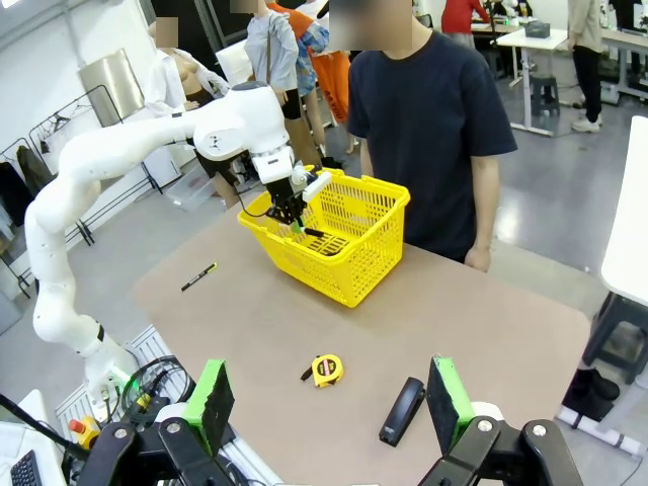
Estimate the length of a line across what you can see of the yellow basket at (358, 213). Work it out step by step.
Physical size ≈ 27.6 cm
Edges: (296, 279), (352, 177)
Size in pixels = √((352 - 296)² + (279 - 177)²) = 116 px
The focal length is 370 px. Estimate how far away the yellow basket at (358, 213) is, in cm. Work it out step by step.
Distance = focal length · physical size / size in pixels = 370 · 27.6 / 116 = 88.0 cm
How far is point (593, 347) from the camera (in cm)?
125.3
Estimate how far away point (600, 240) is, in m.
1.83
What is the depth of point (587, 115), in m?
2.74
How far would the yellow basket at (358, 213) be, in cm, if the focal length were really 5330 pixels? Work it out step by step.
Distance = focal length · physical size / size in pixels = 5330 · 27.6 / 116 = 1268.2 cm
